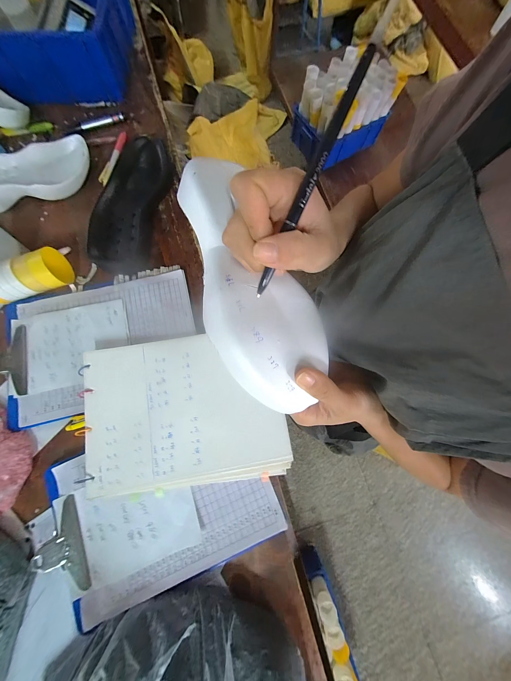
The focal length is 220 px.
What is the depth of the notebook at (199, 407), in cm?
33.8
